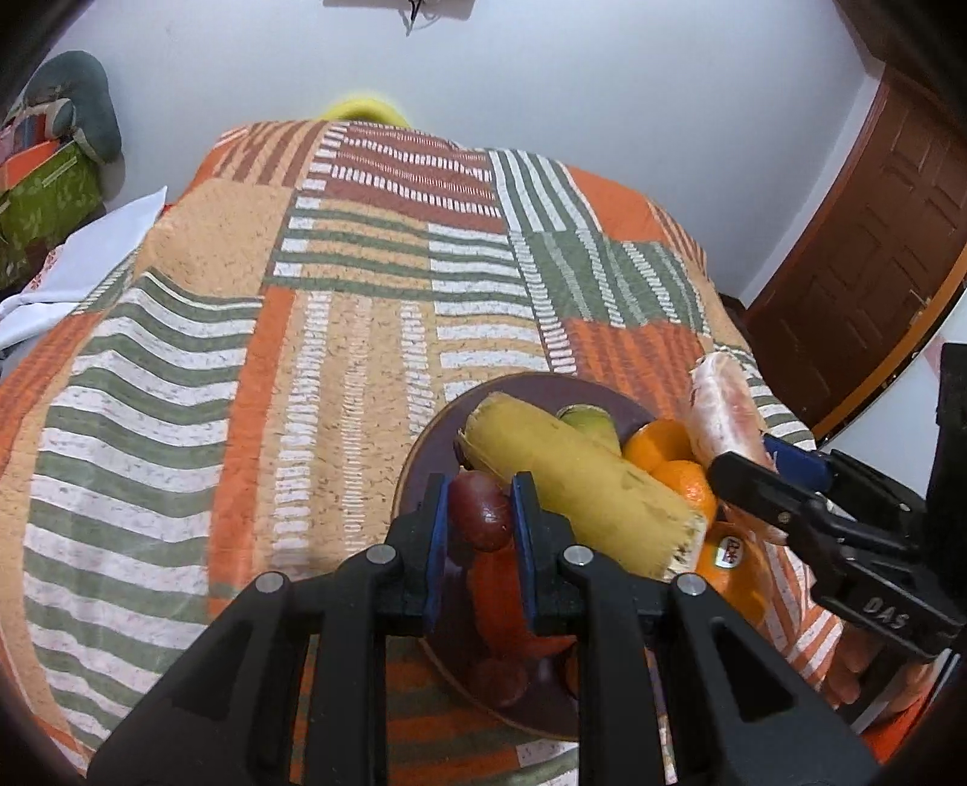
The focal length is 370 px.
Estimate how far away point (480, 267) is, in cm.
29.3
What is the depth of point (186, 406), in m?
0.146
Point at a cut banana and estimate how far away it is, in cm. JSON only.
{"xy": [575, 490], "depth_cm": 12.0}
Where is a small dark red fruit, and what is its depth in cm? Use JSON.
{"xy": [484, 511], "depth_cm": 11.1}
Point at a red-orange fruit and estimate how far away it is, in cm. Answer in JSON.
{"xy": [496, 599], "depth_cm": 10.6}
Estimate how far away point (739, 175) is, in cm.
114.3
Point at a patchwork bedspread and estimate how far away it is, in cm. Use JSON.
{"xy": [242, 339], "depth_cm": 18.0}
